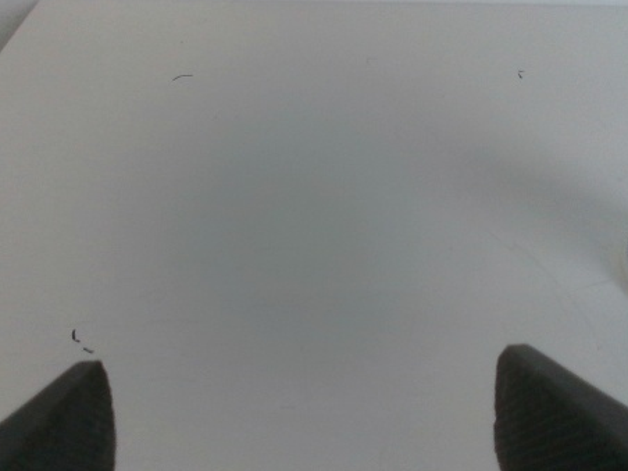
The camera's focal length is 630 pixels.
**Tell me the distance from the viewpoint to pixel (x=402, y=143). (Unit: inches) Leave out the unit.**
15.7

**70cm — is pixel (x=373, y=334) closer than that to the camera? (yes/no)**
Yes.

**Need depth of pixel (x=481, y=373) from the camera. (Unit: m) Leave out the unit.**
0.266

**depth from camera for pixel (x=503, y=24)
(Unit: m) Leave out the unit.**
0.552

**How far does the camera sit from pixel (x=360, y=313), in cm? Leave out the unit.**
29.0

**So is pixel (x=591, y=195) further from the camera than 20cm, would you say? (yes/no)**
Yes.

